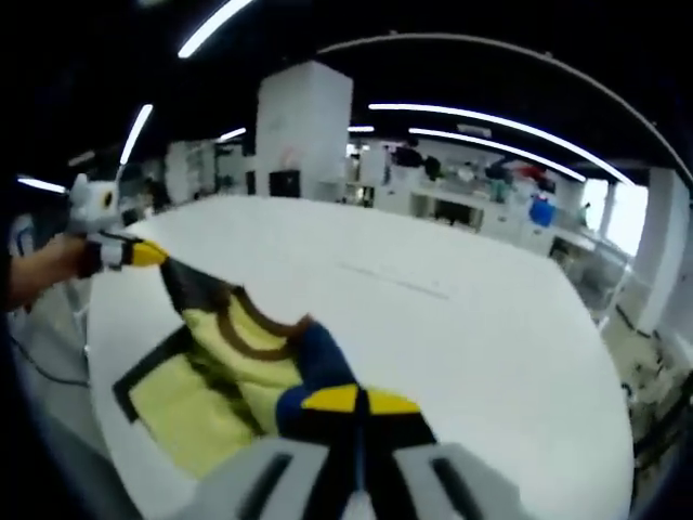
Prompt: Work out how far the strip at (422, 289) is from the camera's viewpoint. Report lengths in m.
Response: 0.450

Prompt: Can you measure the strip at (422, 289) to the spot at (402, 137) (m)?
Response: 6.616

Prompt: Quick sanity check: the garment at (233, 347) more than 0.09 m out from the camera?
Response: Yes.

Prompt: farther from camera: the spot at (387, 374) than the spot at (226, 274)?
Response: No.

